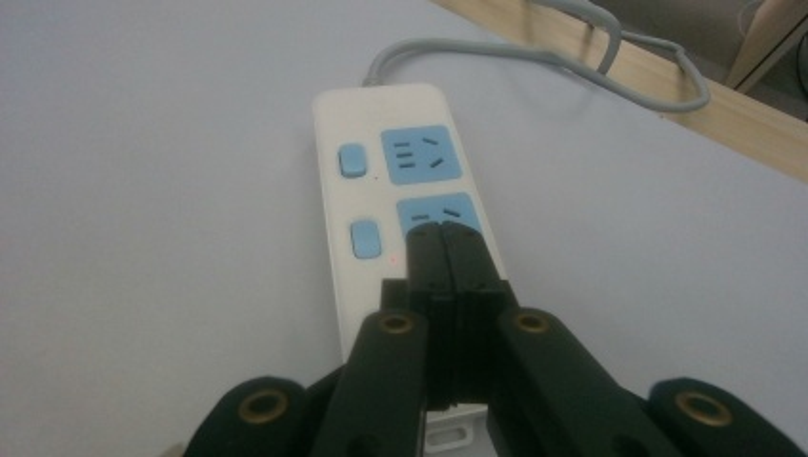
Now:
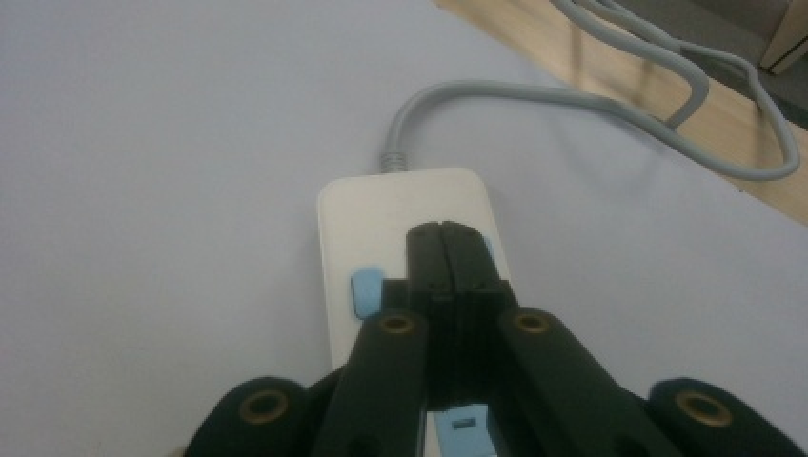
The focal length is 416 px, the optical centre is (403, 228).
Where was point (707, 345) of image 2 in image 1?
[636, 223]
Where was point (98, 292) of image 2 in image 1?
[137, 183]
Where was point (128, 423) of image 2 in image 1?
[161, 272]
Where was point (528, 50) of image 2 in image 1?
[487, 28]
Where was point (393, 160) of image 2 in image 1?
[373, 83]
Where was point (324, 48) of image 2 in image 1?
[318, 20]
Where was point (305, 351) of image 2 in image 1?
[304, 224]
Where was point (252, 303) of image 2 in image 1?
[261, 191]
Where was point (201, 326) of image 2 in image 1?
[219, 207]
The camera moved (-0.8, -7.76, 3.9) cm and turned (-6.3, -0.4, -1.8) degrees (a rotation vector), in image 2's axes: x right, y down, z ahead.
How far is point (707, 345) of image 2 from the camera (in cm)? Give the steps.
Match in image 1: (636, 223)
Lens distortion: small
Corrected for the turn = (636, 223) rotated by (6.3, 0.4, 1.8) degrees = (642, 184)
Disparity in y = 184 − 345 = -161 px
Pixels from centre = 184 − 228 = -44 px
Depth = (focal length × move down − pixels from centre × move ahead) ÷ disparity = (416 × (-7.76) − (-44) × 3.9) ÷ (-161) = (-3228.16 − (-171.6)) ÷ (-161) = -3056.56 ÷ (-161) = 19.0 cm
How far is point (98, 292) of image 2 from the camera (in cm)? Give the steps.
Match in image 1: (137, 183)
Lens distortion: small
Corrected for the turn = (137, 183) rotated by (6.3, 0.4, 1.8) degrees = (138, 128)
Disparity in y = 128 − 292 = -164 px
Pixels from centre = 128 − 228 = -100 px
Depth = (focal length × move down − pixels from centre × move ahead) ÷ disparity = (416 × (-7.76) − (-100) × 3.9) ÷ (-164) = (-3228.16 − (-390)) ÷ (-164) = -2838.16 ÷ (-164) = 17.3 cm
